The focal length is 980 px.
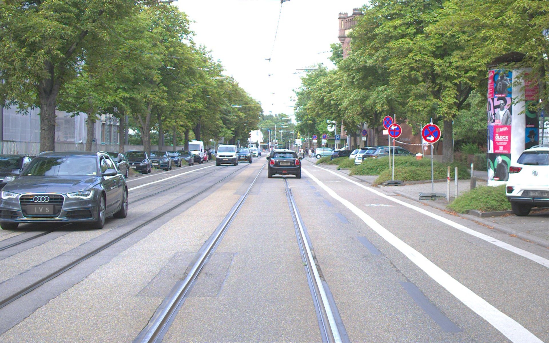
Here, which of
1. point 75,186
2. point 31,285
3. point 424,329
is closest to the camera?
point 424,329

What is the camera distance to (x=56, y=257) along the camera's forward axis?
13448 millimetres

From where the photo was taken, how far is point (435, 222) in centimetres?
2121

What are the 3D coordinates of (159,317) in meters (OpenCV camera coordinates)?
(-1.02, 1.34, 8.81)

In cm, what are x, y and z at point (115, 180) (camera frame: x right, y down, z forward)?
(-308, 24, 1915)

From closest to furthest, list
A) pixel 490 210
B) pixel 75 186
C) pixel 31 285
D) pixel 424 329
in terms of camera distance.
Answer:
pixel 424 329 → pixel 31 285 → pixel 75 186 → pixel 490 210

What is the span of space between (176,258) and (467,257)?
4208mm

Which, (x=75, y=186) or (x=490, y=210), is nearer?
(x=75, y=186)

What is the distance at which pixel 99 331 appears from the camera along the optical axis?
26.8ft

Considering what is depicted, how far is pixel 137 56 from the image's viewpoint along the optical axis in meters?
47.5

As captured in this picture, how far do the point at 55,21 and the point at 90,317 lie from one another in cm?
2573

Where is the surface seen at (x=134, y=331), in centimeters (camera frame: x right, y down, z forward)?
(-113, 134, 803)

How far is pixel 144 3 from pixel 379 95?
36058 mm

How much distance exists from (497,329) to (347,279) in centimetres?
319

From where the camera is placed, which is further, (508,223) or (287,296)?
(508,223)

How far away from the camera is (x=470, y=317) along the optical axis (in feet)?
29.4

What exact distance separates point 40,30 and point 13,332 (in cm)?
2739

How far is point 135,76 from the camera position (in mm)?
49001

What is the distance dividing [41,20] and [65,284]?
76.8 feet

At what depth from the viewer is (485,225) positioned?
20.6 m

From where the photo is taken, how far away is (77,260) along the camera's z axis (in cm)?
1314

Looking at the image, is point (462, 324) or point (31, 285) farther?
point (31, 285)

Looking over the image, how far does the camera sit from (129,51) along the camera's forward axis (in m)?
47.2
